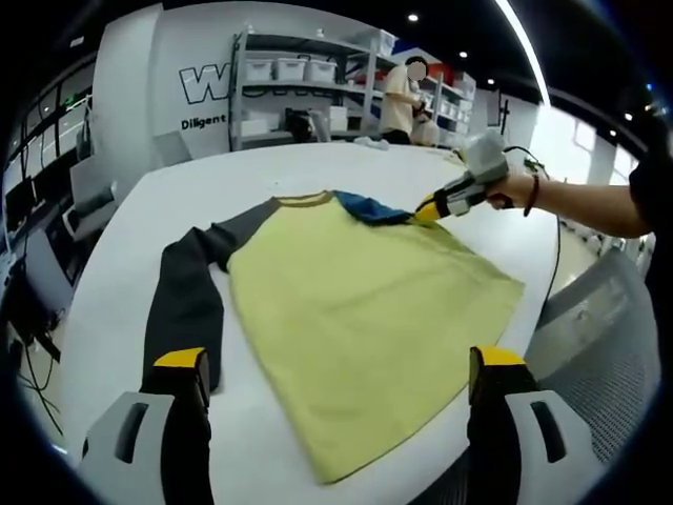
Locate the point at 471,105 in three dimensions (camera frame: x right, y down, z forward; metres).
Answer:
(2.915, -3.273, 3.544)

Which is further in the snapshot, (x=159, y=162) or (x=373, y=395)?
(x=159, y=162)

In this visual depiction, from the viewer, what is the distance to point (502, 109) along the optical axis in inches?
50.97

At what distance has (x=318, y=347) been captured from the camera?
0.18m

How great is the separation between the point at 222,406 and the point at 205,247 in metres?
0.20

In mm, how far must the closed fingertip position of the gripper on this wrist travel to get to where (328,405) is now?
68

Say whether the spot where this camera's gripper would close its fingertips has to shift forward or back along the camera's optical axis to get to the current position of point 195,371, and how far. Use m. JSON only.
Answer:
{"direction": "back", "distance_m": 0.055}

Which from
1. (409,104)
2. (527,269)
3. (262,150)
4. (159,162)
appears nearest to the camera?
(527,269)

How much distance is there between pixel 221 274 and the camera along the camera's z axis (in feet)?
0.82

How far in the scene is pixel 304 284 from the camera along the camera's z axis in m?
0.24

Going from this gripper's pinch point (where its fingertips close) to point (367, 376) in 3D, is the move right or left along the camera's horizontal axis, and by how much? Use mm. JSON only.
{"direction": "right", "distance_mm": 24}

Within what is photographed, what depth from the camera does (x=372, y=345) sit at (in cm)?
18.9

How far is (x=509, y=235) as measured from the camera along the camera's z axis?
0.42 metres

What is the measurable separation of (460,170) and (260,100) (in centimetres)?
231.8

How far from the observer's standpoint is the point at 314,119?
1669mm

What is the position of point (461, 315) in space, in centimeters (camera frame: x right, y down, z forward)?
(13.8, 7.3, 22.4)

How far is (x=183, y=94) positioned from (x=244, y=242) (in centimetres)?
255.2

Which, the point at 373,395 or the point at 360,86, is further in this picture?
the point at 360,86

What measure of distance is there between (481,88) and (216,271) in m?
6.11

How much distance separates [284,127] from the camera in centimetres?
211.9

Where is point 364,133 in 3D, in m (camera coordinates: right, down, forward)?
(0.278, -1.441, 2.421)

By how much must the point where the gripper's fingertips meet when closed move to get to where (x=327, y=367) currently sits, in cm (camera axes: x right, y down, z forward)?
(-0.9, 4.5, 4.3)

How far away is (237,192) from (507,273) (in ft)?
1.90

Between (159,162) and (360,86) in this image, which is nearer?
(159,162)

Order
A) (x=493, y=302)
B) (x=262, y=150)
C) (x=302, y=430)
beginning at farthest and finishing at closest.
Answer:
1. (x=262, y=150)
2. (x=493, y=302)
3. (x=302, y=430)

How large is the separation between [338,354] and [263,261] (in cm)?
14.9

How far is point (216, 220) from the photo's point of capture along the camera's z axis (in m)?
0.35
